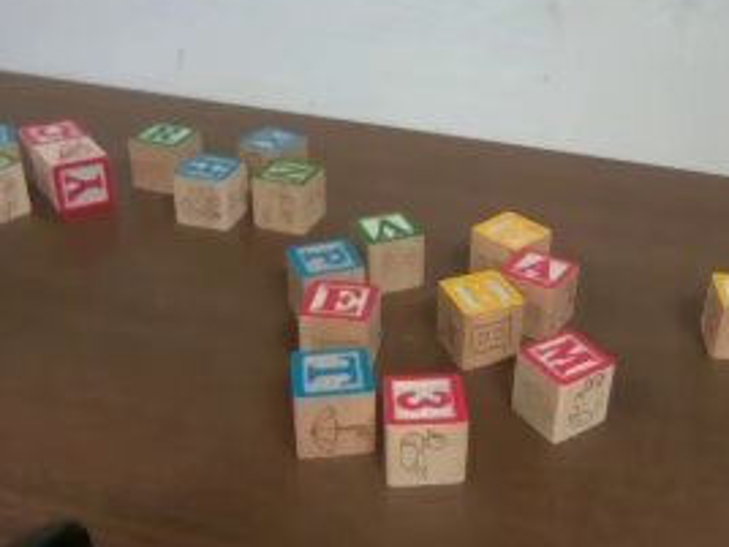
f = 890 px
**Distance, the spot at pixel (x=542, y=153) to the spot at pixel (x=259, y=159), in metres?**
0.20 metres

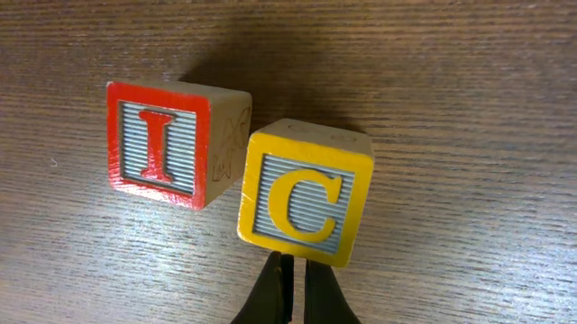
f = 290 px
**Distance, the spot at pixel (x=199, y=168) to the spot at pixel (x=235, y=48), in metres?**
0.04 metres

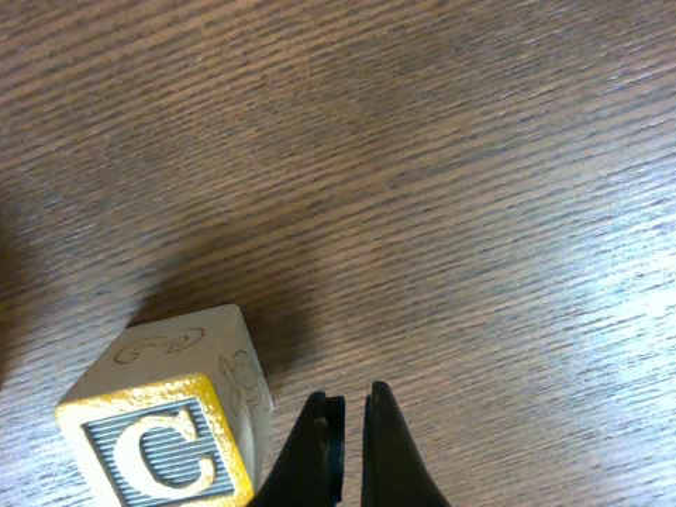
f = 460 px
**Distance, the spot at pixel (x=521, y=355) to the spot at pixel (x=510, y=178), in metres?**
0.04 metres

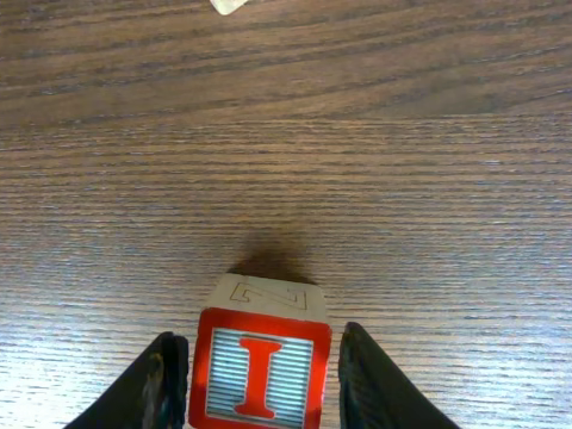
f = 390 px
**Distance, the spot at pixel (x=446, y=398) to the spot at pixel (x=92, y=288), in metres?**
0.11 metres

